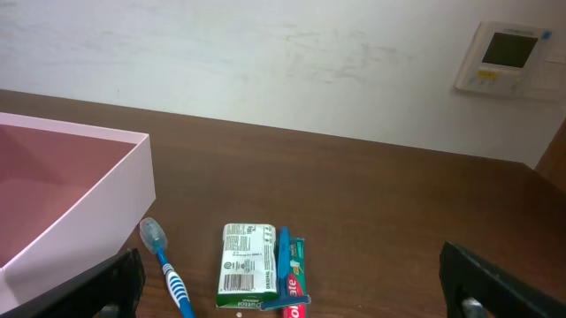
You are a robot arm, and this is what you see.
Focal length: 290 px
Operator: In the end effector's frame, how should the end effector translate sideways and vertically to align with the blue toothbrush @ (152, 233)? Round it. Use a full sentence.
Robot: The alignment correction needed for the blue toothbrush @ (152, 233) in the tool frame is 13 centimeters to the left and 12 centimeters down.
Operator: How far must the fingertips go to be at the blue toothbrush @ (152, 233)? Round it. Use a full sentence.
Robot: The gap from the gripper tips to the blue toothbrush @ (152, 233) is around 24 centimeters.
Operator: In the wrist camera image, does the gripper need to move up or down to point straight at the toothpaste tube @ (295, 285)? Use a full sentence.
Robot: To face the toothpaste tube @ (295, 285) head-on, the arm should shift in its camera frame down.
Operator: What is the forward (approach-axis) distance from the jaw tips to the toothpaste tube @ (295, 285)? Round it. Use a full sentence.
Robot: Measured along the approach axis, the fingertips are short of the toothpaste tube @ (295, 285) by 11 centimeters.
